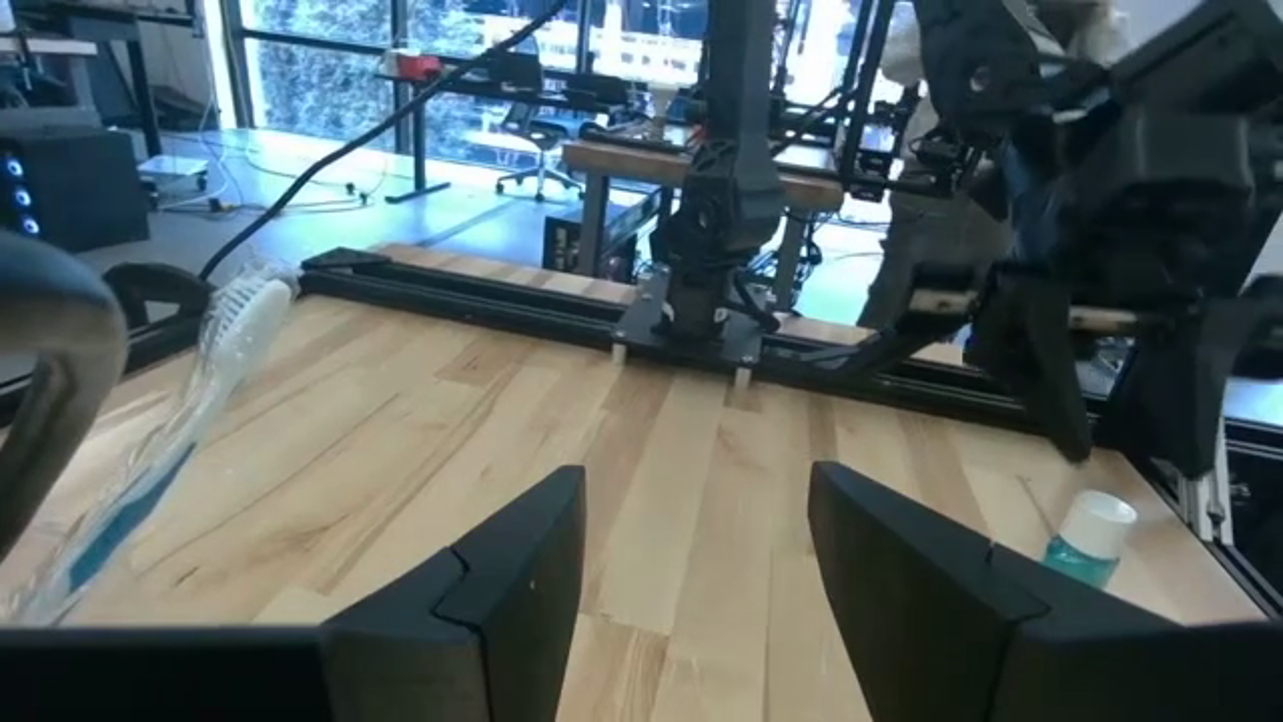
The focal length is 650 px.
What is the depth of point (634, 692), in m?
0.268
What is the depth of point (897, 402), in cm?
53.7
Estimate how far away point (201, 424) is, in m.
0.196
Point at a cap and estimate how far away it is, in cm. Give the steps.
Position in the image: (1093, 530)
Opposite edges: (1086, 551), (1110, 496)
Apparent size = √((1110 − 1086)² + (551 − 496)²) = 60 px
Actual size ≈ 2.6 cm
Distance = focal length × actual size / apparent size = 650 × 2.6 / 60 = 28.2 cm
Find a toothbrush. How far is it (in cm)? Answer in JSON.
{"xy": [251, 301], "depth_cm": 19.4}
